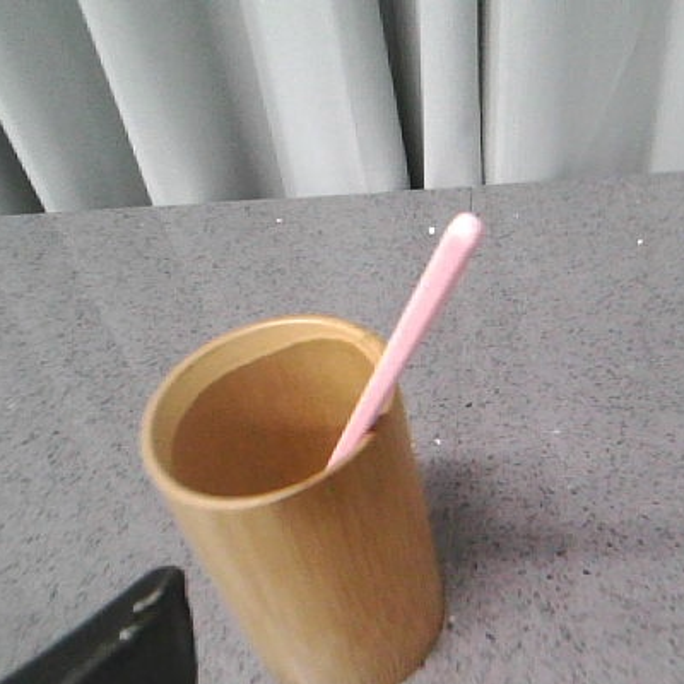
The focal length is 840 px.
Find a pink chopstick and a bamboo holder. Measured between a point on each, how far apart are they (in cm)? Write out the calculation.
Pink chopstick: at (409, 339), depth ≈ 20.8 cm
Bamboo holder: at (301, 515), depth ≈ 24.0 cm
Difference in the image plane ≈ 5.8 cm
Depth difference = 24.0 - 20.8 = 3.2 cm
Total distance = √(difference in the image plane² + depth difference²) = √(5.8² + 3.2²) = 6.6 cm
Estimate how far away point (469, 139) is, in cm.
57.2
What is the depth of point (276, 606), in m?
0.27
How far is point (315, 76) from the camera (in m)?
0.55
